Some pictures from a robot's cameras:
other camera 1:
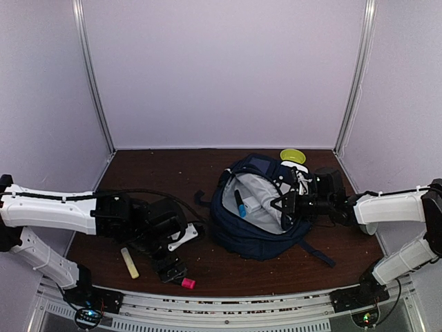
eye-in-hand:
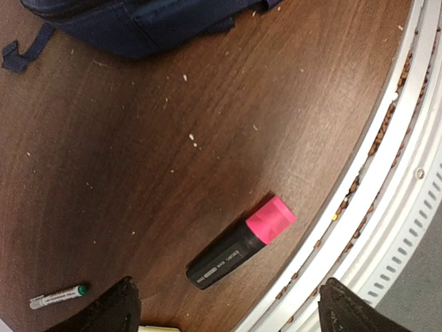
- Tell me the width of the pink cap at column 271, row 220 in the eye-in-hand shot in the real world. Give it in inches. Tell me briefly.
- About 1.3 inches, judging by the image.
